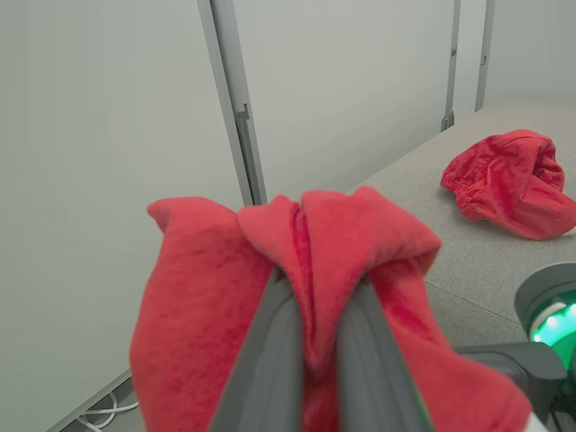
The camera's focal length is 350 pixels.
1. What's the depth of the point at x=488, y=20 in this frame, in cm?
116.4 centimeters.
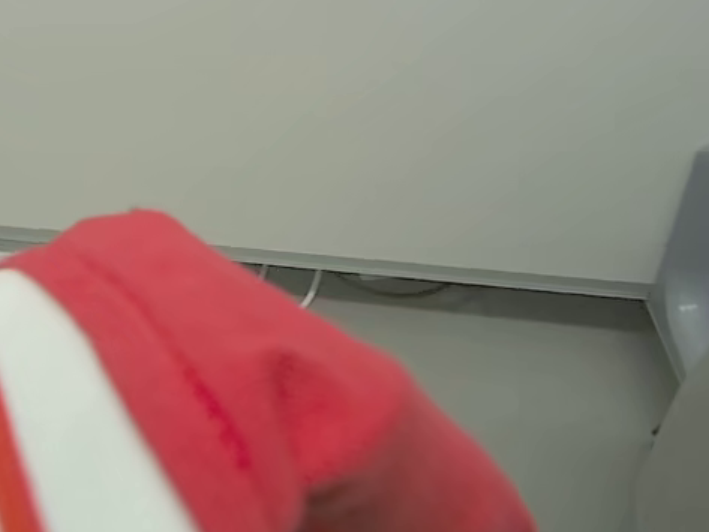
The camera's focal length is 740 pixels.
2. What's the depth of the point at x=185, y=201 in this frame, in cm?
77.8 centimeters.
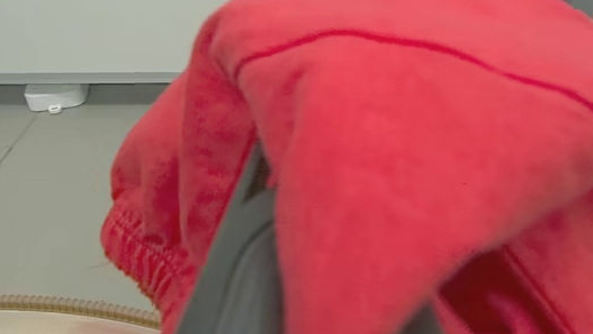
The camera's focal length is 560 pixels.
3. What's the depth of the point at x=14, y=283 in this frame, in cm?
69.7 centimeters.
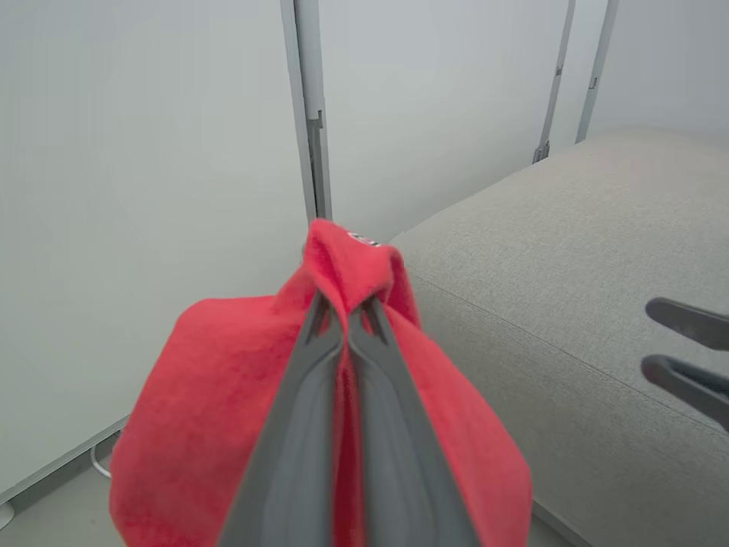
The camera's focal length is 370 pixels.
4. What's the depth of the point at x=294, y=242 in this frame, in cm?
78.4 centimeters.
